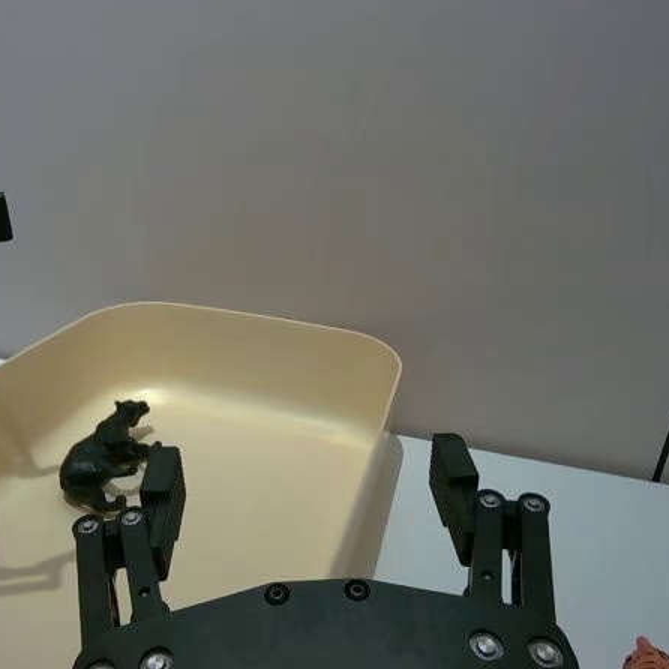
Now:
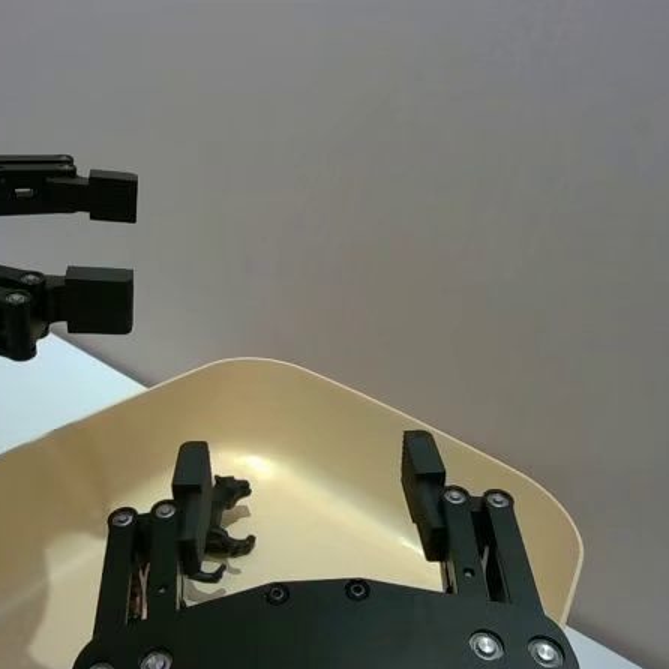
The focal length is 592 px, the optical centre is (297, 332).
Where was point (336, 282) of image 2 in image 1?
[177, 220]
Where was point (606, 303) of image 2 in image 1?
[377, 181]
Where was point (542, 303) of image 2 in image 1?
[334, 193]
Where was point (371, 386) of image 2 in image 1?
[228, 300]
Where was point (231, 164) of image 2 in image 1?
[62, 140]
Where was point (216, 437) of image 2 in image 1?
[110, 378]
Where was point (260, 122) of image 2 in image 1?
[78, 98]
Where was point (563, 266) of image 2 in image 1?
[340, 160]
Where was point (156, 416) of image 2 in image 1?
[51, 365]
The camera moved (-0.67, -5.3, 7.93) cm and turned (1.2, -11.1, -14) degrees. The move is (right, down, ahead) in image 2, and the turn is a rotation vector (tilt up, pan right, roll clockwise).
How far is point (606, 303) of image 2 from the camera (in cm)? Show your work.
Match in image 1: (377, 181)
Lens distortion: small
Corrected for the turn = (377, 181) rotated by (-1.2, 11.1, 14) degrees = (532, 226)
Disparity in y = 226 - 303 = -77 px
Pixels from centre = 226 - 332 = -106 px
Depth = (focal length * move down - pixels from centre * move ahead) / disparity = (592 * (-5.3) - (-106) * 7.93) / (-77) = (-3137.6 - (-840.58)) / (-77) = -2297.02 / (-77) = 29.8 cm
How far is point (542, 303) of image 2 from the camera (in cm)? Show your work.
Match in image 1: (334, 193)
Lens distortion: small
Corrected for the turn = (334, 193) rotated by (-1.2, 11.1, 14) degrees = (483, 229)
Disparity in y = 229 - 303 = -74 px
Pixels from centre = 229 - 332 = -103 px
Depth = (focal length * move down - pixels from centre * move ahead) / disparity = (592 * (-5.3) - (-103) * 7.93) / (-74) = (-3137.6 - (-816.79)) / (-74) = -2320.81 / (-74) = 31.4 cm
